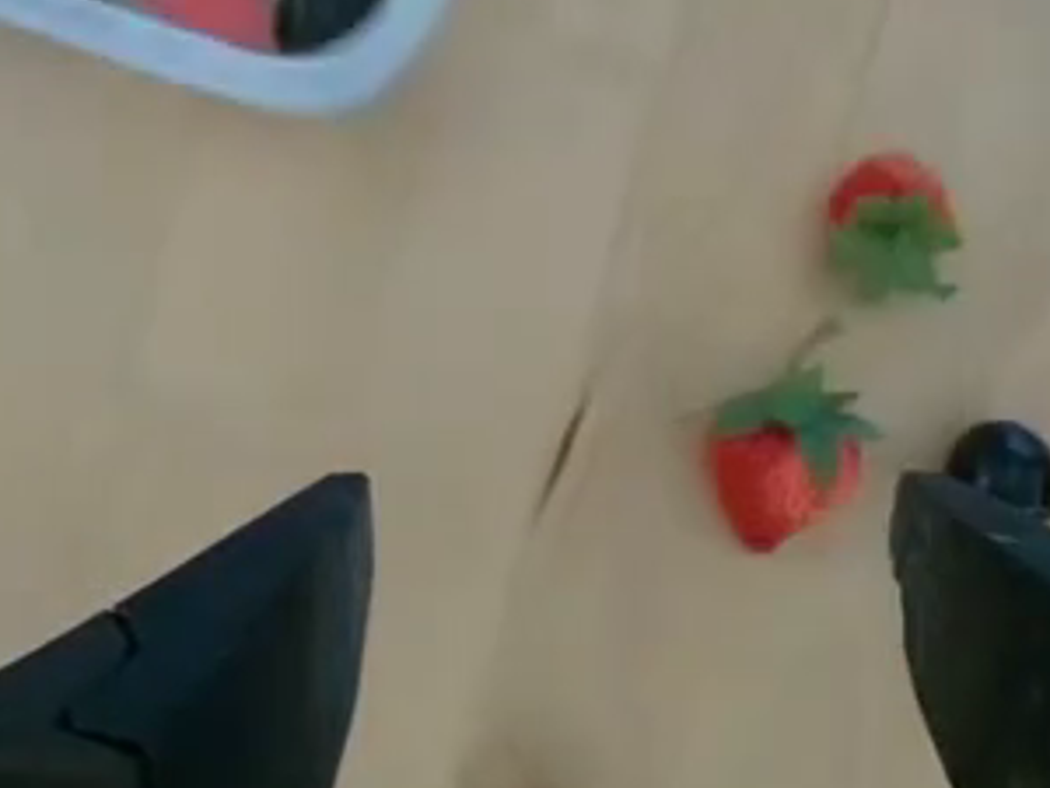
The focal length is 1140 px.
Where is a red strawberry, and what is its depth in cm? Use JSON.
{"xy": [894, 229], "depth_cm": 25.2}
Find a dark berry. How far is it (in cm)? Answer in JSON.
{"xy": [1002, 460], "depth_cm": 24.9}
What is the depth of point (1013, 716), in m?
0.08
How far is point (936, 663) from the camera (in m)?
0.10
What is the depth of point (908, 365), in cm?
26.3
